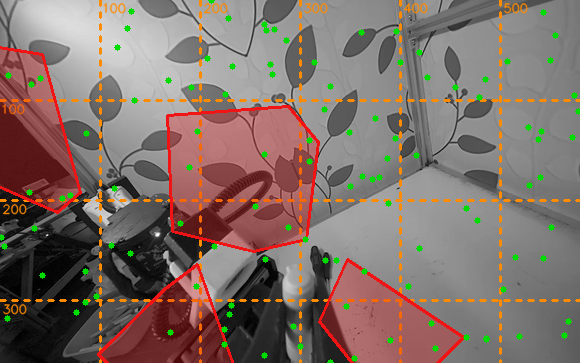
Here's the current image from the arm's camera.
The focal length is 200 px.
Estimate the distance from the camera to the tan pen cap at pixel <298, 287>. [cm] approximately 7.8 cm
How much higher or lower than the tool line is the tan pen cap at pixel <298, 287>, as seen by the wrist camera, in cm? up: 1.6 cm
